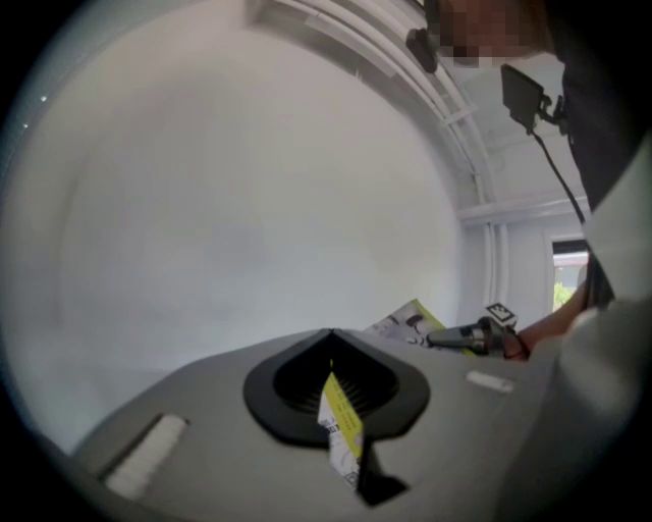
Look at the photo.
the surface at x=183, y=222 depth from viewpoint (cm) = 27
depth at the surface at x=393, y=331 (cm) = 27
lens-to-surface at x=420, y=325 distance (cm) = 26
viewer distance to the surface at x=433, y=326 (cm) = 25
